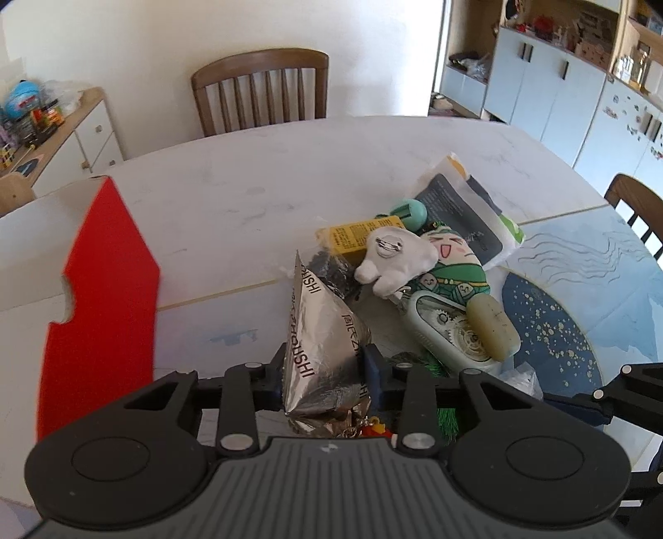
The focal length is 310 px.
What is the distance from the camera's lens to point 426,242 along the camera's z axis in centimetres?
21.0

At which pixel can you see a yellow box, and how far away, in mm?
(346, 240), 240 mm

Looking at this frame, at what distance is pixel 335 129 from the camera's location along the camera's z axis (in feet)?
1.422

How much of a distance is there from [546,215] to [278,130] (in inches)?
15.77

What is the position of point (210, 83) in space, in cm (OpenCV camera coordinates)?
(-36.7, -60.1, 78.0)

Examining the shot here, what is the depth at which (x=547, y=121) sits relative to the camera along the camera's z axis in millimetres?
1580

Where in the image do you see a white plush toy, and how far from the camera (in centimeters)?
(394, 258), 20.3 centimeters

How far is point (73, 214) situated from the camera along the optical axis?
0.182m

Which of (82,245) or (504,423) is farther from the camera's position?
(82,245)

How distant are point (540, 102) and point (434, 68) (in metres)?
1.213

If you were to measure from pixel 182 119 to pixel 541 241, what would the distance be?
1.120m

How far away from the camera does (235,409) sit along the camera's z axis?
2.83 inches

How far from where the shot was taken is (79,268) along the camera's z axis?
0.425 feet

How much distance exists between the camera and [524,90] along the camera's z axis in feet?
5.401

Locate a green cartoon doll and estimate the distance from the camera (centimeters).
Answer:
[449, 265], 21.5 centimeters

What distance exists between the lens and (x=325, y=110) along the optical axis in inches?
39.01

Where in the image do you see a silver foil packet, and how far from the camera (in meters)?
(321,331), 0.126 meters

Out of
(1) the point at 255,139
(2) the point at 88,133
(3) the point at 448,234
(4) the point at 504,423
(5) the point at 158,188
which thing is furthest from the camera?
(2) the point at 88,133

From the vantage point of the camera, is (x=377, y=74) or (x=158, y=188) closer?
(x=158, y=188)

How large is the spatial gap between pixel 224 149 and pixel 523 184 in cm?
43.1

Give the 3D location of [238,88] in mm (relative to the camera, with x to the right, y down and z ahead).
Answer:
(-298, -622, 861)

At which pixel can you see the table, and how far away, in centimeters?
(232, 199), 32.5 centimeters
